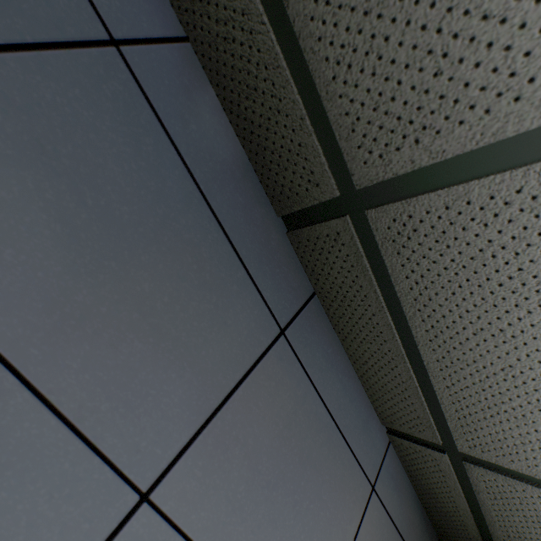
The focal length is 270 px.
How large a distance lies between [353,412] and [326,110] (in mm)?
1021

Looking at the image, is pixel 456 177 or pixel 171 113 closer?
pixel 456 177

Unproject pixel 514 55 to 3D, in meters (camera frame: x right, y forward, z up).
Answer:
(0.36, 0.40, 0.32)

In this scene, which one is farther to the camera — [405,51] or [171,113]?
[171,113]

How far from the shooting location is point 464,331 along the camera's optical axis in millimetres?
691

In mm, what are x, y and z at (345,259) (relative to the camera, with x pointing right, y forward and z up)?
(219, 793, 33)

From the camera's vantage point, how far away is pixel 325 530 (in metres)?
0.88

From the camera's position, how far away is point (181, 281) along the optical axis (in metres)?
0.63

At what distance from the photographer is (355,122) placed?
22.6 inches

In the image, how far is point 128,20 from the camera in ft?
2.00

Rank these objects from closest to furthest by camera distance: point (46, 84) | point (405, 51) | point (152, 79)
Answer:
1. point (405, 51)
2. point (46, 84)
3. point (152, 79)

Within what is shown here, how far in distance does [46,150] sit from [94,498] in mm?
634

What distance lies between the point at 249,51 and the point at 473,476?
153 centimetres

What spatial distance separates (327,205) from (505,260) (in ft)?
1.34

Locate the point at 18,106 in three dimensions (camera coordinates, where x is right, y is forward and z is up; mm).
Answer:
(-437, 469, 285)

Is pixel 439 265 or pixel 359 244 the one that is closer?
pixel 439 265

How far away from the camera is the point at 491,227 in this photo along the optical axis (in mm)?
532

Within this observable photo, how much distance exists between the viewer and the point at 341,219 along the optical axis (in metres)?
0.73

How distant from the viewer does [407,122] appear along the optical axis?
0.52 meters

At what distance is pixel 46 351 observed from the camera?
463mm

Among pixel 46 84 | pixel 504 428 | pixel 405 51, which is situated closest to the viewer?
pixel 405 51

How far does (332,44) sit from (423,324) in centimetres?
70

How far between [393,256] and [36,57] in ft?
2.77
